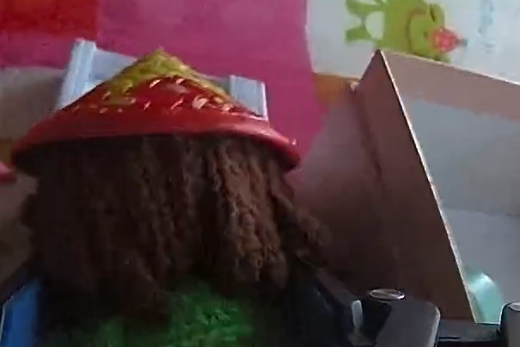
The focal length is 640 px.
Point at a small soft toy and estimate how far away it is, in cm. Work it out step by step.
Location: (172, 236)
Opposite edges: (31, 250), (318, 240)
Span in the image = √((318 - 31)² + (250 - 240)²) = 287 px
True span ≈ 6.0 cm
Depth = focal length × true span / span in the image = 640 × 6.0 / 287 = 13.4 cm
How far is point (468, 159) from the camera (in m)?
0.216
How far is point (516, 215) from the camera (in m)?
0.243
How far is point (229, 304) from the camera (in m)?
0.122
